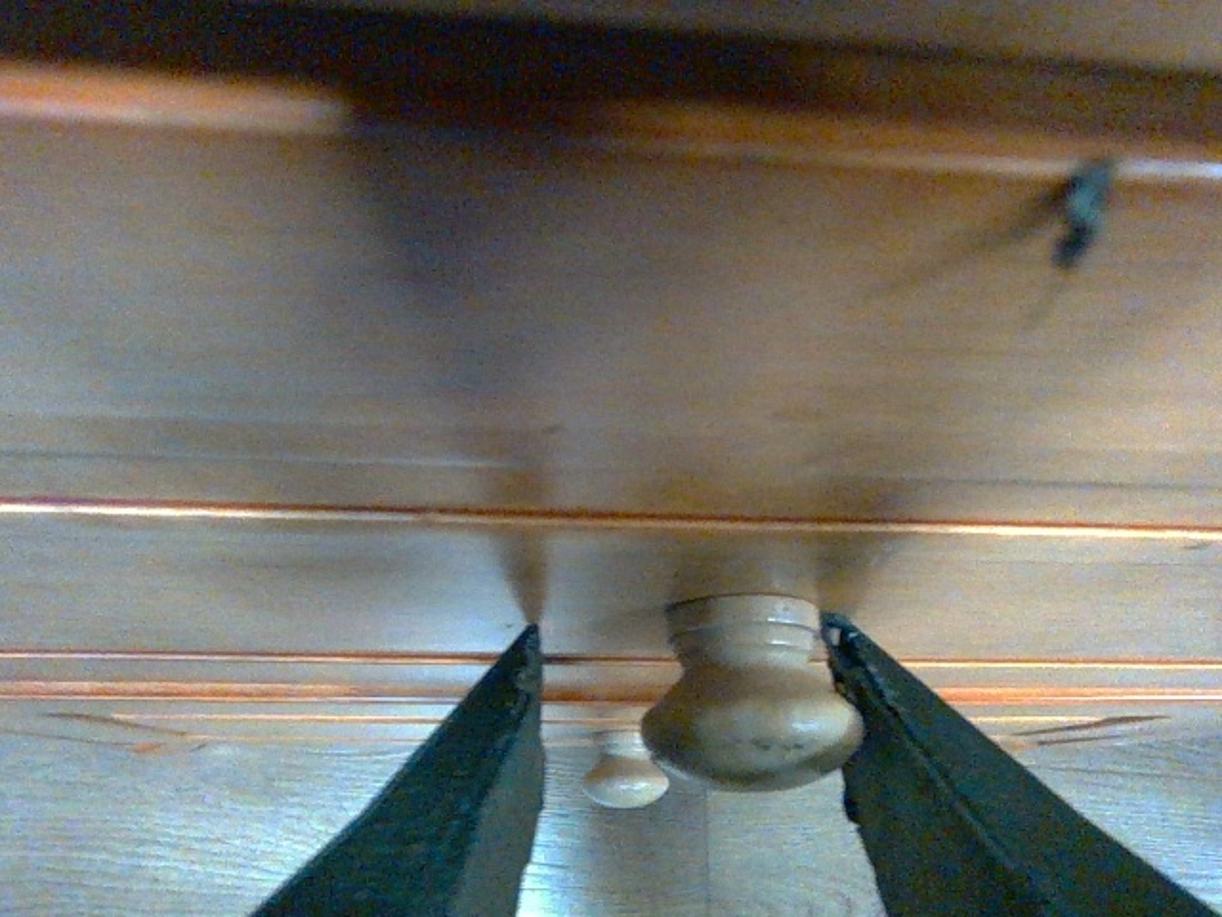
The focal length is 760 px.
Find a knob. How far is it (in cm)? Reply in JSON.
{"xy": [753, 717], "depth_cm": 7.9}
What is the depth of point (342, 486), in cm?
6.2
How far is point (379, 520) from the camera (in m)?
0.068
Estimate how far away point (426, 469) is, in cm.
6.0
